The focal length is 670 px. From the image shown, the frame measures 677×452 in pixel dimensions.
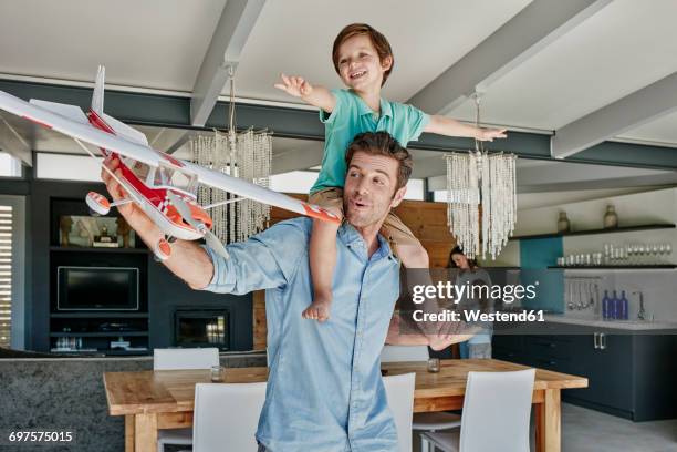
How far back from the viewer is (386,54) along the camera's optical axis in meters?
1.63

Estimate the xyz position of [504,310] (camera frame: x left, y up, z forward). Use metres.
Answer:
(-2.37, -1.20, 9.49)

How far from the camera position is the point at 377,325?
4.57 feet

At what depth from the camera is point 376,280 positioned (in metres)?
1.42

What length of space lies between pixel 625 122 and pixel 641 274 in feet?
9.39

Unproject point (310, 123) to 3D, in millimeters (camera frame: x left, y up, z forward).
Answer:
(231, 839, 5477)

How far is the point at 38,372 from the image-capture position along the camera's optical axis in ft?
14.1

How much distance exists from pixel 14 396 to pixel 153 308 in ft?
10.3

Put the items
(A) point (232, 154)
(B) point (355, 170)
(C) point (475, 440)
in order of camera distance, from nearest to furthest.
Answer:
1. (B) point (355, 170)
2. (C) point (475, 440)
3. (A) point (232, 154)

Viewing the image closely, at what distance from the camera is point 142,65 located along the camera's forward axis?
178 inches

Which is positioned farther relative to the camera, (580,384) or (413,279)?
(413,279)

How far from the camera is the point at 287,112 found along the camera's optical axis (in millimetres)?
5402

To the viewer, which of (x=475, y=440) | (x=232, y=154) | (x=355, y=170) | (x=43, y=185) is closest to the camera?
(x=355, y=170)

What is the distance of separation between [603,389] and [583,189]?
96.8 inches

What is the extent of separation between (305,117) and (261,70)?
895mm

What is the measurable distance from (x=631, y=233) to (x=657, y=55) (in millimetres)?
3618

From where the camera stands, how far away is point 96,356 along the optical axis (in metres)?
4.71

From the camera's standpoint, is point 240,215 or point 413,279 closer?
point 240,215

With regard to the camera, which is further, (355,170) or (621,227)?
(621,227)

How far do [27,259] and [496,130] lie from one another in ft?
21.1

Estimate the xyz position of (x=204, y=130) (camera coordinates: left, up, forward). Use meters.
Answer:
(1.05, 0.75, 5.20)

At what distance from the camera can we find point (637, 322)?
6832mm

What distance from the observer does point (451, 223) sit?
5.97 metres
